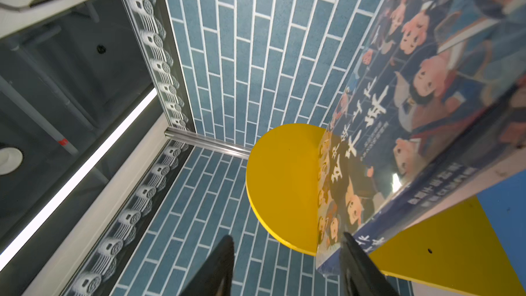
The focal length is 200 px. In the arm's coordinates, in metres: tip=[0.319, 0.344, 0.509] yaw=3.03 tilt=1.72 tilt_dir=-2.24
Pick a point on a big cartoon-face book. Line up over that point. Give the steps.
Big cartoon-face book: at (449, 98)
Going straight down, the gripper lands at: (407, 283)
Error right in the picture ≈ 0.085 m
Error up in the picture ≈ -0.007 m, ignoring height (the point only appears above the landing spot because of the viewpoint)
Picture right, in the arm's axes = (cos(yaw), sin(yaw)) = (cos(3.03), sin(3.03)) = (-0.994, 0.111)
Picture up, in the arm's axes = (-sin(yaw), cos(yaw)) = (-0.111, -0.994)
Move = error right × picture right + error up × picture up = 0.085 × (-0.994, 0.111) + (-0.007) × (-0.111, -0.994) = (-0.084, 0.016) m
New position = tip + move = (0.319, 0.344) + (-0.084, 0.016) = (0.235, 0.360) m
Length of the move = √((-0.084)² + 0.016²) = 0.086 m
Lined up before moving (within 0.02 m)? 0.086 ≥ 0.02, so no
